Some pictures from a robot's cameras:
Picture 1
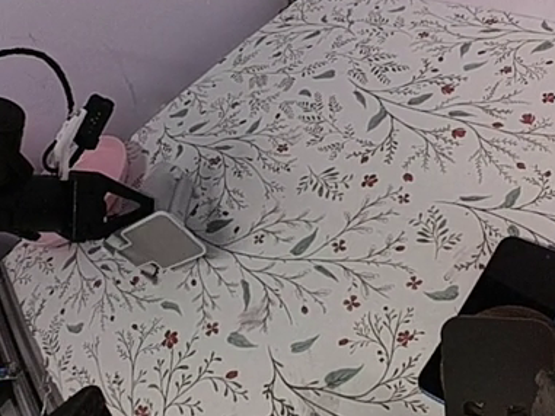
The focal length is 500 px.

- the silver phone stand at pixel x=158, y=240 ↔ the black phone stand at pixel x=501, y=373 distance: 342 mm.
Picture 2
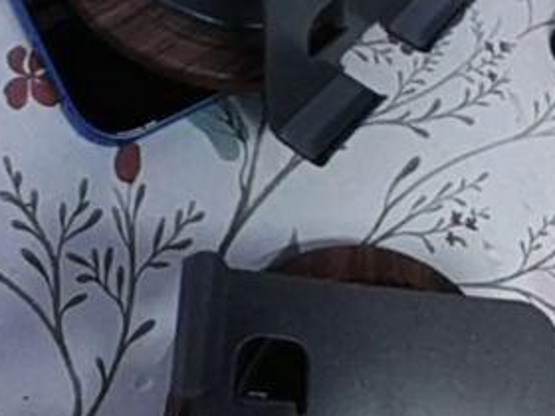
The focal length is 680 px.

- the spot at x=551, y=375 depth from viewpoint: 153 mm.
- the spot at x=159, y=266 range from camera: 150 mm.
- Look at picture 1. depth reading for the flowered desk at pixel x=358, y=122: 547 mm.
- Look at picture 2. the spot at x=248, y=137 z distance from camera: 164 mm.
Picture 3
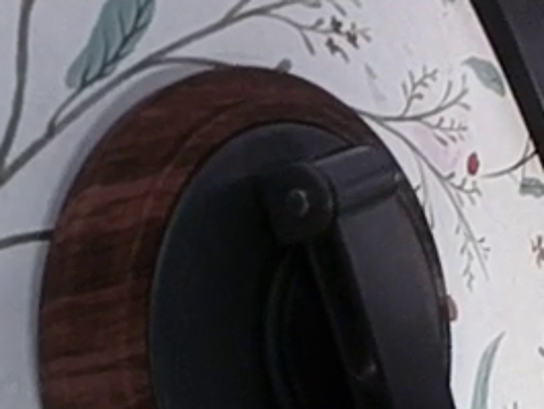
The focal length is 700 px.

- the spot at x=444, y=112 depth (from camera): 176 mm.
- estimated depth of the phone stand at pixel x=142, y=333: 86 mm.
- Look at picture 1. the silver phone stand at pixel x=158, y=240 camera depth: 487 mm.
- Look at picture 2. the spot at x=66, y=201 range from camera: 144 mm.
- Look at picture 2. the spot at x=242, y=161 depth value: 162 mm.
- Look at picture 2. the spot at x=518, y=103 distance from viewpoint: 201 mm.
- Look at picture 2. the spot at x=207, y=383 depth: 120 mm.
